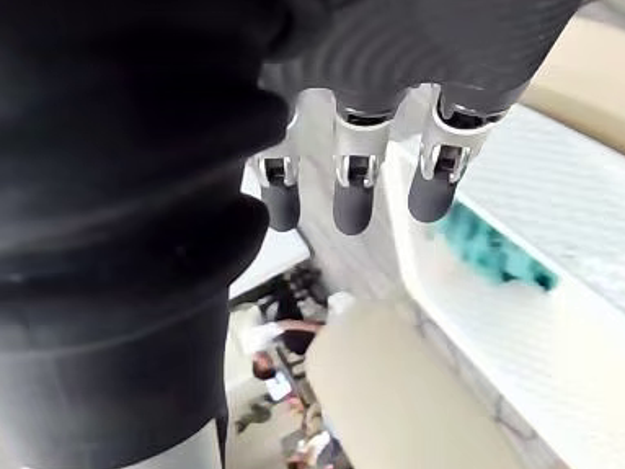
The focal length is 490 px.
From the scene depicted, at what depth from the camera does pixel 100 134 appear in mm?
46

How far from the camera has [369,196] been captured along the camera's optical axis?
0.588ft

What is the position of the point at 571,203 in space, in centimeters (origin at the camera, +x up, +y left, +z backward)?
(2.4, -20.4, -38.6)

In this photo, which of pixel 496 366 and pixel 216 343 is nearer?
pixel 216 343

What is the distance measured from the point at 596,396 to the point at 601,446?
0.05 m

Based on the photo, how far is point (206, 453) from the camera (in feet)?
0.24

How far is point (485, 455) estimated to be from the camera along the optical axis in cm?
59.2

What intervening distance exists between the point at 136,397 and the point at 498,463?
2.070 feet

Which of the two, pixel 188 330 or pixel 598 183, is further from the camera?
pixel 598 183

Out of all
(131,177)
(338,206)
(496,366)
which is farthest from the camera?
(496,366)

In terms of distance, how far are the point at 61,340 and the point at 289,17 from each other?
4.5 centimetres

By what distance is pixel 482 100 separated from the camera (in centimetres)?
11.4

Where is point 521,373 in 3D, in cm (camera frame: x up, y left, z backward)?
(-15.6, -23.5, -54.1)

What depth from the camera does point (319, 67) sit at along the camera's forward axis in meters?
0.09

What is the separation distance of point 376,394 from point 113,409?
0.69 m

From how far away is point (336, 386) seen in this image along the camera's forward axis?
0.75 m

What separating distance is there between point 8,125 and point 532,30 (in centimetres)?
7.4

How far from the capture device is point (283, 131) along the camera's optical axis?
0.217 ft

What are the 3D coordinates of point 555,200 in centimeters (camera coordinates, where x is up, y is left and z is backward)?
(2.7, -19.4, -39.2)

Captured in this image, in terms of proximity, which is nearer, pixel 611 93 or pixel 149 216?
pixel 149 216

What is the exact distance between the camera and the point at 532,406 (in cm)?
51.7

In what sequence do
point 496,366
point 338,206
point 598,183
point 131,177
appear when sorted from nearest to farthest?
point 131,177, point 338,206, point 598,183, point 496,366
